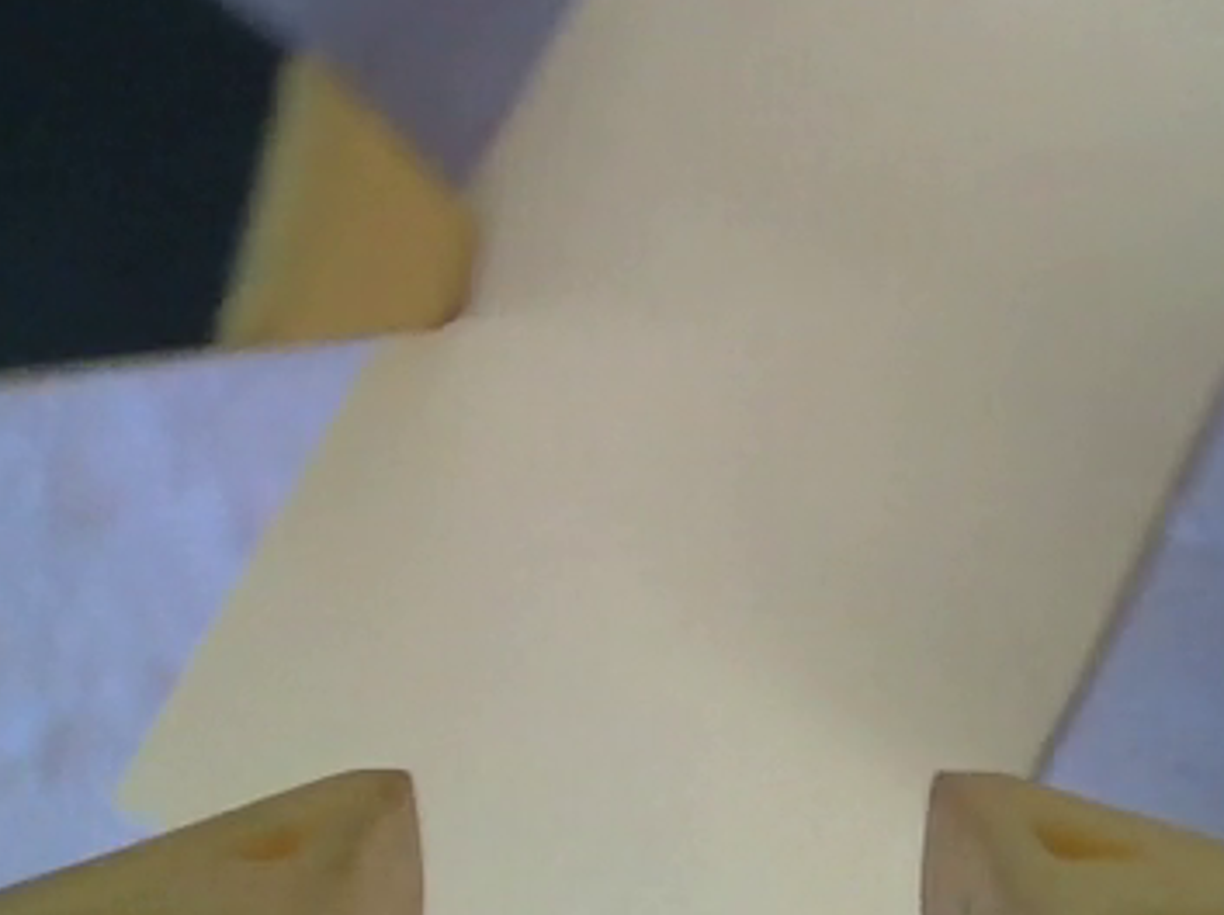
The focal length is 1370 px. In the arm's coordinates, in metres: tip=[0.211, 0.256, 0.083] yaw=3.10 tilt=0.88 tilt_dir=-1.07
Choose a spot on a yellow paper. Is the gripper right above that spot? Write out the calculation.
Yellow paper: at (917, 154)
Where the gripper would land: (1021, 783)
Gap right in the picture ~ -0.008 m
Gap up in the picture ~ 0.079 m
Picture right, in the arm's axes = (cos(yaw), sin(yaw)) = (cos(3.10), sin(3.10)) = (-0.999, 0.042)
Picture up, in the arm's axes = (-sin(yaw), cos(yaw)) = (-0.042, -0.999)
Move = gap right * picture right + gap up * picture up = -0.008 * (-0.999, 0.042) + 0.079 * (-0.042, -0.999) = (0.005, -0.079) m
Goal = tip + move = (0.211, 0.256) + (0.005, -0.079) = (0.216, 0.177) m
Length of the move = sqrt(0.005**2 + (-0.079)**2) = 0.079 m
Lined up (within 0.02 m)? 0.079 >= 0.02, so no
